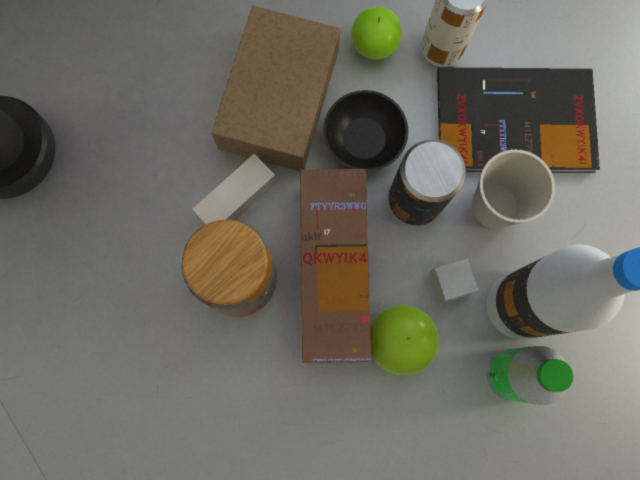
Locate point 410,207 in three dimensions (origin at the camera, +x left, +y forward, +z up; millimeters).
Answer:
(-97, 735, 35)

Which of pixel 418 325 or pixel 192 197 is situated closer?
pixel 418 325

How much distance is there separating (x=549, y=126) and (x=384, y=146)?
19.8cm

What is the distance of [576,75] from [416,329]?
14.84 inches

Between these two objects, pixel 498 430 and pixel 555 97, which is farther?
pixel 555 97

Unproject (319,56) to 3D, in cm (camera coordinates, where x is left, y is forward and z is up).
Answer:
(0.1, 78.2, 20.9)

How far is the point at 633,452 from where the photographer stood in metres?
0.762

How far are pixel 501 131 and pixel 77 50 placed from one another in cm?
52.4

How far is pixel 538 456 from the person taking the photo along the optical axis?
760 millimetres

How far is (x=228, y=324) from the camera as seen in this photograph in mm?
783

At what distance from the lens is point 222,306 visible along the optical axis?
0.675m

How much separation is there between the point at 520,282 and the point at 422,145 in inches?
6.59

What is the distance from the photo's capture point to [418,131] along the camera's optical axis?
0.829m

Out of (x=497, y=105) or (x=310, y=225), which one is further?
(x=497, y=105)

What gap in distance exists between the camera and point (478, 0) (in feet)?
2.349

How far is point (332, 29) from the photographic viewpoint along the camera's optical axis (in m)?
0.789

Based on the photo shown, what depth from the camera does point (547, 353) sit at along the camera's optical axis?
667 millimetres
